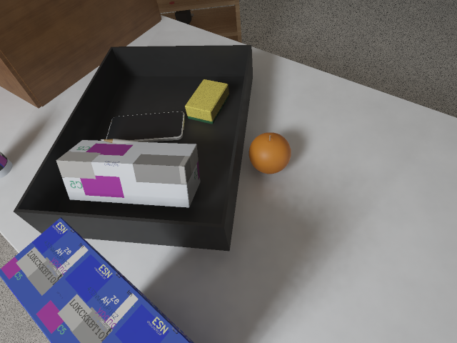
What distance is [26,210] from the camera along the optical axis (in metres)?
0.446

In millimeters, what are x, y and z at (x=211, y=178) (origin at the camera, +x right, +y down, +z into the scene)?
(-29, 11, 538)

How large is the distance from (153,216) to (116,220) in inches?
3.33

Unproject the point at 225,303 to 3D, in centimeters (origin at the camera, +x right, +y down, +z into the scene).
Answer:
(-0.4, 17.3, 41.9)

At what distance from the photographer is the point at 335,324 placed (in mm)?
392

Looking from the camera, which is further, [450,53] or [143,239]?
[450,53]

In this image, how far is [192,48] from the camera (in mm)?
653

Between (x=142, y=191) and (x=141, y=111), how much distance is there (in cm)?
24.4

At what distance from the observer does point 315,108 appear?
61.8cm

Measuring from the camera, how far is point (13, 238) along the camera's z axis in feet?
1.669

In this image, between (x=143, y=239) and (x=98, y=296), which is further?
(x=143, y=239)

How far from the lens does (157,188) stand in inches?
18.35

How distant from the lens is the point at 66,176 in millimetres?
482

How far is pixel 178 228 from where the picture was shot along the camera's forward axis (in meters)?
0.421

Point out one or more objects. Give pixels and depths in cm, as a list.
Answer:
- sponge (207, 101): 60.4 cm

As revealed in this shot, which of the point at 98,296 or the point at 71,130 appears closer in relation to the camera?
the point at 98,296

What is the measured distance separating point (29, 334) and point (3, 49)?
920 mm

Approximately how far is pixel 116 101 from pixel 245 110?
0.293 metres
